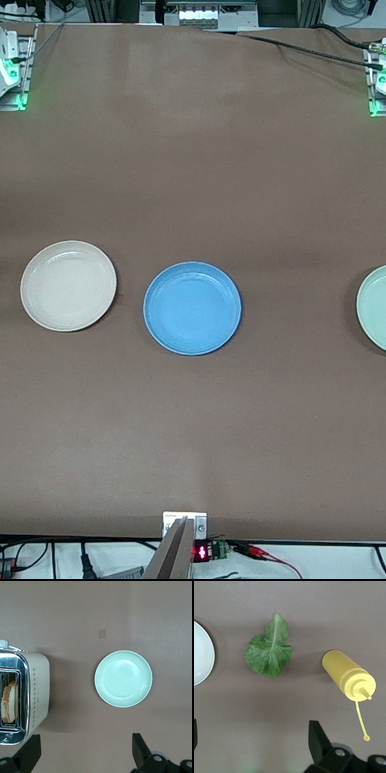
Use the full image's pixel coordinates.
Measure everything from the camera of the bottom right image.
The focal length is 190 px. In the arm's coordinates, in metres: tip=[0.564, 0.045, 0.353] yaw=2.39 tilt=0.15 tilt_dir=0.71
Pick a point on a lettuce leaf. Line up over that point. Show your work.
Lettuce leaf: pixel (269, 648)
Where the gripper would land: (263, 644)
Offset right in the picture ≈ 0.014 m
Offset up in the picture ≈ -0.013 m
Picture right, in the arm's axes = (cos(yaw), sin(yaw)) = (cos(2.39), sin(2.39)) = (-0.731, 0.683)
Picture up, in the arm's axes = (-sin(yaw), cos(yaw)) = (-0.683, -0.731)
Move = offset right × picture right + offset up × picture up = 0.014 × (-0.731, 0.683) + (-0.013) × (-0.683, -0.731) = (-0.001, 0.019) m
New position = tip + move = (0.564, 0.045) + (-0.001, 0.019) = (0.563, 0.064) m
Distance to move = √((-0.001)² + 0.019²) = 0.019 m
Already lined up (within 0.02 m)? 0.019 < 0.02, so yes
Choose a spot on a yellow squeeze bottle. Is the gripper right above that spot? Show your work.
Yellow squeeze bottle: pixel (348, 675)
Where the gripper would land: (263, 644)
Offset right in the picture ≈ 0.167 m
Offset up in the picture ≈ -0.034 m
Picture right, in the arm's axes = (cos(yaw), sin(yaw)) = (cos(2.39), sin(2.39)) = (-0.731, 0.683)
Picture up, in the arm's axes = (-sin(yaw), cos(yaw)) = (-0.683, -0.731)
Move = offset right × picture right + offset up × picture up = 0.167 × (-0.731, 0.683) + (-0.034) × (-0.683, -0.731) = (-0.099, 0.139) m
New position = tip + move = (0.564, 0.045) + (-0.099, 0.139) = (0.465, 0.184) m
Distance to move = √((-0.099)² + 0.139²) = 0.171 m
Lined up (within 0.02 m)? 0.171 ≥ 0.02, so no
